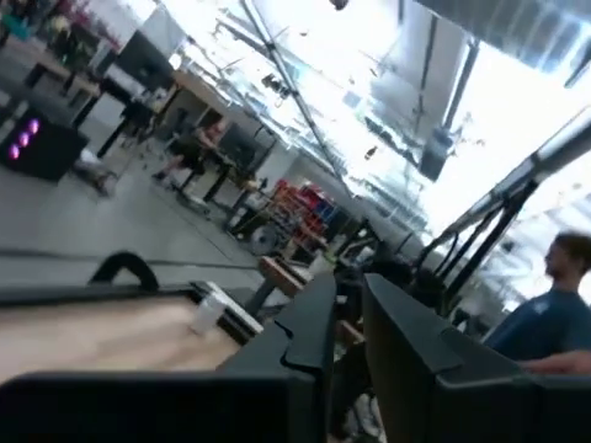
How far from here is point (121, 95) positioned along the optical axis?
4320 millimetres

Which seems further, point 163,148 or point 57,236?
point 163,148

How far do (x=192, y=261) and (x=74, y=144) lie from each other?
1487 millimetres

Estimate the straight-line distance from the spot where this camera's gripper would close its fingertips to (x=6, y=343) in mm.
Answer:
449

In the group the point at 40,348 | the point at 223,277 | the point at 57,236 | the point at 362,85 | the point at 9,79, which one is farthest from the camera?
the point at 362,85

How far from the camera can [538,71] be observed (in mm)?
2516

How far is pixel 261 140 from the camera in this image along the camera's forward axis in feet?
17.73

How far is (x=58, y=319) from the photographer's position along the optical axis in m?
0.50

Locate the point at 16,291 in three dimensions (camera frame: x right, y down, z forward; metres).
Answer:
(-0.326, 0.082, 0.480)

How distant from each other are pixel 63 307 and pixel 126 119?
4.48 m

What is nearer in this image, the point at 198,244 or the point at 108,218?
the point at 108,218

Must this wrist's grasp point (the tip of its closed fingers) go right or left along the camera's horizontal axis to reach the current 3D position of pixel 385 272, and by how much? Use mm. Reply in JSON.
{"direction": "right", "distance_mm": 131}

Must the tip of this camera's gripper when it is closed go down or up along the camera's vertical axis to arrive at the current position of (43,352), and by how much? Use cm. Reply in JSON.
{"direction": "down", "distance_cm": 12.1}

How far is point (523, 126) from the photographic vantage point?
12.787 ft

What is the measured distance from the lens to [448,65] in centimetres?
382.0

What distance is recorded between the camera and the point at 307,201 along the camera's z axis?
16.397 feet

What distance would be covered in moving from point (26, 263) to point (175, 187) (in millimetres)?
3310

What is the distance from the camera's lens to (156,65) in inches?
172.47

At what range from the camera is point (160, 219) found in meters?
4.68

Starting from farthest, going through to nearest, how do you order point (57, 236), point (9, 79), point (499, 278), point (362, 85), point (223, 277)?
1. point (362, 85)
2. point (499, 278)
3. point (223, 277)
4. point (9, 79)
5. point (57, 236)

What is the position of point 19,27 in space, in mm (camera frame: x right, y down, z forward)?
(-1969, -1384, 2935)

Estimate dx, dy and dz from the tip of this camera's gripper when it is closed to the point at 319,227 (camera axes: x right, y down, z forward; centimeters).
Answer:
(29.0, 5.0, 488.0)

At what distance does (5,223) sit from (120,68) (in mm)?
2364

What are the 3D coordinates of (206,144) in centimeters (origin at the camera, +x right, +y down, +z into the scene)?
(-118.4, -102.7, 539.8)

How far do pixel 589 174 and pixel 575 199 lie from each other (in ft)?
1.52

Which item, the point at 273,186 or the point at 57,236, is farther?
the point at 273,186

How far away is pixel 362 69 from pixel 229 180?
224.0 cm
